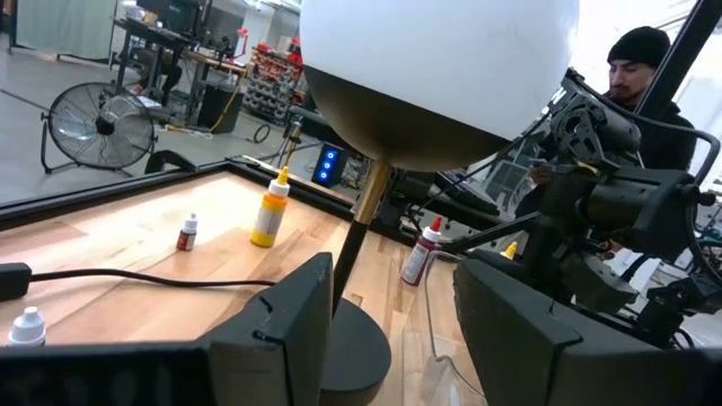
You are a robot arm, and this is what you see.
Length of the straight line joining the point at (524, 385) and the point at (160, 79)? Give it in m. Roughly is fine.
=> 4.32
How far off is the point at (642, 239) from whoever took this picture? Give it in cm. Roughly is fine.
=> 32
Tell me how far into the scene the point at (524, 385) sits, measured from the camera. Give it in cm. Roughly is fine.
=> 7
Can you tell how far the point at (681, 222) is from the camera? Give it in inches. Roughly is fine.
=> 12
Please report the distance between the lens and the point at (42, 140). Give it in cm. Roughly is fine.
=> 220
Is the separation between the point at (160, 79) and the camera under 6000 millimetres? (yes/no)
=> Yes
